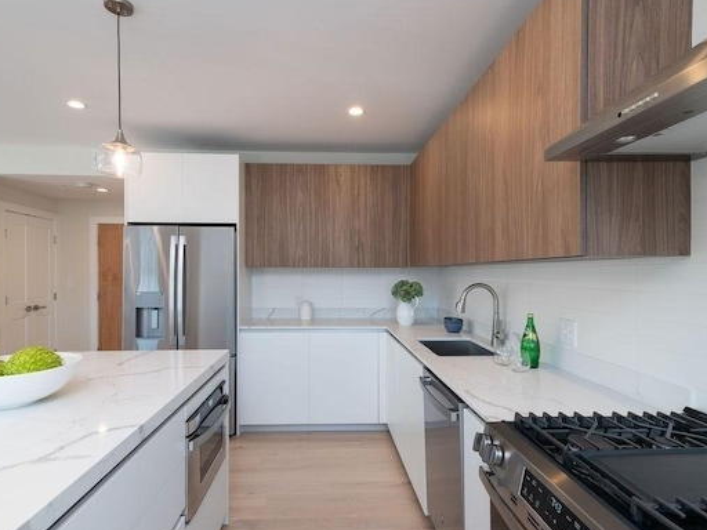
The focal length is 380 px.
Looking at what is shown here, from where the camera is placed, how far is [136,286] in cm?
287

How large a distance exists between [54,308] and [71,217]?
1.21 metres

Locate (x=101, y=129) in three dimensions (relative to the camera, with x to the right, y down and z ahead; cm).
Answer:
(-203, -109, 300)

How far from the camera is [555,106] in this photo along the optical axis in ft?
4.19

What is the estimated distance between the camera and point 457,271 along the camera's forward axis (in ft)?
11.0

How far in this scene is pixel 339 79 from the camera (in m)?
2.31

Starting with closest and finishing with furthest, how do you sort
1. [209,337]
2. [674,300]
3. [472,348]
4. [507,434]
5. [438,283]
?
[507,434] → [674,300] → [472,348] → [209,337] → [438,283]

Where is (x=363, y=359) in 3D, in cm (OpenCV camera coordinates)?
(8, 78, 317)

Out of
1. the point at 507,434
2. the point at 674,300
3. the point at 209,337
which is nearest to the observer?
the point at 507,434

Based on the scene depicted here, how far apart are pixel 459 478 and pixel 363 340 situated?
1777mm

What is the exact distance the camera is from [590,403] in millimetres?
1360

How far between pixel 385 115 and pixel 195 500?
260 centimetres

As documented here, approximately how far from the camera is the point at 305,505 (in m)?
2.16

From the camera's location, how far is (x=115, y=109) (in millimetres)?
2655

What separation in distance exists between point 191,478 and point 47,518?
86 centimetres

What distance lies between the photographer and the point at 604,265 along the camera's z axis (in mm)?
1592

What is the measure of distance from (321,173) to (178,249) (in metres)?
1.37

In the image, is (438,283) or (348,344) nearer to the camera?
(348,344)

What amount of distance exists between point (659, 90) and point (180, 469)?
5.47 ft

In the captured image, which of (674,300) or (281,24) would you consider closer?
(674,300)

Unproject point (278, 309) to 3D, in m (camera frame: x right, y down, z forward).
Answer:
(-0.74, 0.44, 3.67)

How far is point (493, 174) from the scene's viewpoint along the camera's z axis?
1750mm

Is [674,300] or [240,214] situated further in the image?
[240,214]
